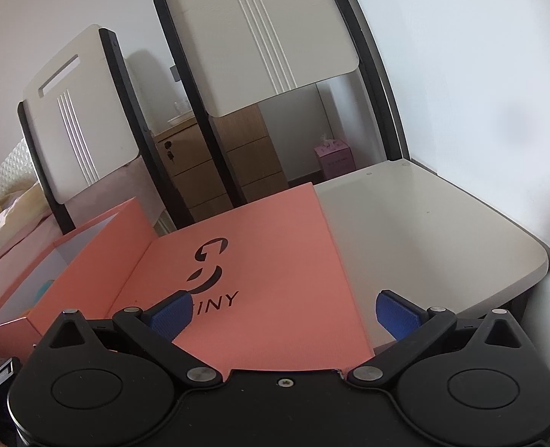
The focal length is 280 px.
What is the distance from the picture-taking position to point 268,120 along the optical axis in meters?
1.265

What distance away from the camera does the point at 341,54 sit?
416 mm

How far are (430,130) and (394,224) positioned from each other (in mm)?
165

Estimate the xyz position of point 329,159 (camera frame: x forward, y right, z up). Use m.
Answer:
(1.073, 0.212, 0.249)

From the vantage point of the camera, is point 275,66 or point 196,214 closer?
point 275,66

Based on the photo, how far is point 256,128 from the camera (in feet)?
3.008

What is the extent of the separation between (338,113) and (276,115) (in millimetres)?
364

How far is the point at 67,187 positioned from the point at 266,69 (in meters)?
0.497

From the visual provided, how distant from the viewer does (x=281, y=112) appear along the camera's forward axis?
1.251 metres

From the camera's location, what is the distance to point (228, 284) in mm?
272

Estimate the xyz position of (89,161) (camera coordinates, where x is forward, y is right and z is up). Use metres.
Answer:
(0.495, -0.391, 0.128)

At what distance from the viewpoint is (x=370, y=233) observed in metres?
0.315

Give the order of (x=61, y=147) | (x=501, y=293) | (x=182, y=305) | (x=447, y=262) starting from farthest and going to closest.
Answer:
(x=61, y=147)
(x=447, y=262)
(x=501, y=293)
(x=182, y=305)

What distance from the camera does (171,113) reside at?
123.7 centimetres

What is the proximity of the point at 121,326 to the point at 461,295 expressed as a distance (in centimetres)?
22.8

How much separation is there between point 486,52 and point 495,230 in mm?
177

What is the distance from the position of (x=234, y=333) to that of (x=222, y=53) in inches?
17.26

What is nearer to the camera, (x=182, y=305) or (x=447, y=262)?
(x=182, y=305)

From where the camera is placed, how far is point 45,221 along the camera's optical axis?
0.533 meters

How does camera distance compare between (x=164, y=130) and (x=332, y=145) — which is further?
(x=332, y=145)

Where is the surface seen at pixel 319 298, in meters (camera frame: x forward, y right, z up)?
(0.208, 0.033, -0.057)

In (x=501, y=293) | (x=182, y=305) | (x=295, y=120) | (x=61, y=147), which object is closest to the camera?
(x=182, y=305)

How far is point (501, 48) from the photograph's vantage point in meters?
0.149
